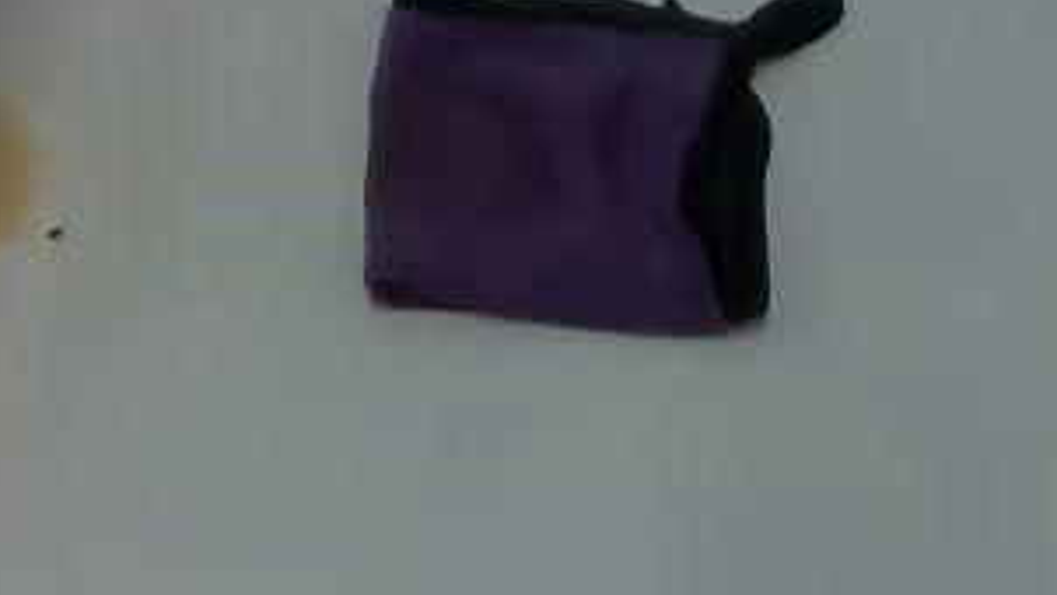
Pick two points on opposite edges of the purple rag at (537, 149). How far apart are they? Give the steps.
Real size ≈ 11.3 cm
Opposite edges: (373, 144), (768, 158)
Size in pixels = √((768 - 373)² + (158 - 144)²) = 395 px
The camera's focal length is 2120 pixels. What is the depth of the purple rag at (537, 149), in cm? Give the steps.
Depth = focal length × real size / size in pixels = 2120 × 11.3 / 395 = 60.6 cm
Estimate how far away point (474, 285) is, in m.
0.581
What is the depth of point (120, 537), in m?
0.548
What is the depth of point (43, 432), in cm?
56.4
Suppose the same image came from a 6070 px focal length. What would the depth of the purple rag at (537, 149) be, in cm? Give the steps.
Depth = focal length × real size / size in pixels = 6070 × 11.3 / 395 = 173.6 cm
